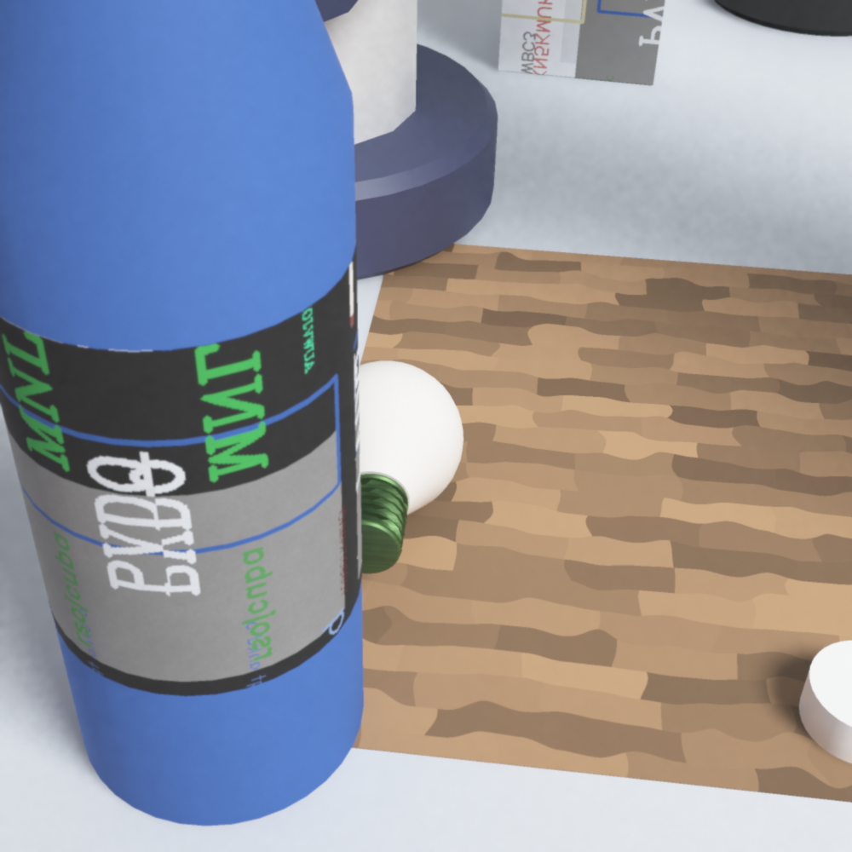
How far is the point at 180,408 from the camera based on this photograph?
7.19 inches

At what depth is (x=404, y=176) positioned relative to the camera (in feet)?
1.272

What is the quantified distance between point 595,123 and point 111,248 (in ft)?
1.191

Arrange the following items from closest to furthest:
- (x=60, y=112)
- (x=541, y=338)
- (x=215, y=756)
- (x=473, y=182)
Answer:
1. (x=60, y=112)
2. (x=215, y=756)
3. (x=541, y=338)
4. (x=473, y=182)

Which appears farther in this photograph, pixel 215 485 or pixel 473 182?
pixel 473 182

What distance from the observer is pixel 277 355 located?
0.185 metres

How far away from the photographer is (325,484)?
21.0 cm

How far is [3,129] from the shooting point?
0.529 ft

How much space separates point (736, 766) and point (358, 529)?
0.319ft

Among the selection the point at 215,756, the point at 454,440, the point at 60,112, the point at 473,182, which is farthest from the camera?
the point at 473,182

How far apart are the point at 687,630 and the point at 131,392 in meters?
0.159

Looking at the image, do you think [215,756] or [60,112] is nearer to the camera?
[60,112]

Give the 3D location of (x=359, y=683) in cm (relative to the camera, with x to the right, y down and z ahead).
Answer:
(-1.4, 5.3, 25.8)

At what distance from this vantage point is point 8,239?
0.556ft

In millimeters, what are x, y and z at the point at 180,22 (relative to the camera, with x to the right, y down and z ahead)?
(-30, -50, 156)

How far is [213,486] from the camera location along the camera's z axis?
0.634 feet

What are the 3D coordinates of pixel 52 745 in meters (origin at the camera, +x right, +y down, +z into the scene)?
(-0.078, 0.067, 0.263)

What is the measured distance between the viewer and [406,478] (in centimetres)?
29.2

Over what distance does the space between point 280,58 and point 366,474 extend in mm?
137

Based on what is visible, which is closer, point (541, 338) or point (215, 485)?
point (215, 485)

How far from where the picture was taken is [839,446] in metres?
0.344

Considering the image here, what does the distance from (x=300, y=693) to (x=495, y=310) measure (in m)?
0.186
